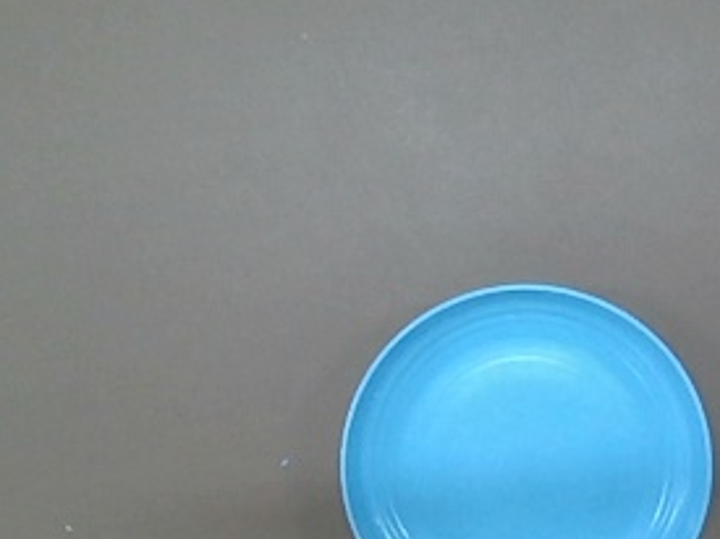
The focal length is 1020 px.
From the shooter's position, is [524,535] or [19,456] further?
[19,456]

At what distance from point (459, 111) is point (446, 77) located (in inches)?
0.74

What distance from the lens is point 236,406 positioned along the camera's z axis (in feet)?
1.867

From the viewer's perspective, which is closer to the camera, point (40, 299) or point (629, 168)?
point (629, 168)

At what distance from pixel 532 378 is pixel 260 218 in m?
0.171

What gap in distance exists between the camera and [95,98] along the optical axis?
580 mm

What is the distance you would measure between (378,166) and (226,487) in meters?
0.197

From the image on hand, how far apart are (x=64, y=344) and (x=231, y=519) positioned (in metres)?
0.134

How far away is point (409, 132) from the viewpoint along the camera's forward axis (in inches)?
21.94

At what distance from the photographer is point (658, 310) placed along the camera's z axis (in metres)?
0.539

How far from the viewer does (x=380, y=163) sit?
0.559m

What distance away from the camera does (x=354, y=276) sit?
56.1cm

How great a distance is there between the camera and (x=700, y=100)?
1.760 feet

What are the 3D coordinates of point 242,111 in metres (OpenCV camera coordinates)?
(-0.061, -0.083, 0.569)

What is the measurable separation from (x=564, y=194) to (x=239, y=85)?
7.19 inches

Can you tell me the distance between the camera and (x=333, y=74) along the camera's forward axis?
563 mm

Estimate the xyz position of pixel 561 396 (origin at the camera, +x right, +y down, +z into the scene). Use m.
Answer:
(0.109, 0.068, 0.539)

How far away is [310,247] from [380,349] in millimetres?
67

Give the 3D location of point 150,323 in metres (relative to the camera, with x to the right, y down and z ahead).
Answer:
(-0.114, 0.031, 0.575)

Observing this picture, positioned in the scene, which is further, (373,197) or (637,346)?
(373,197)

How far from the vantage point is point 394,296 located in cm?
55.8
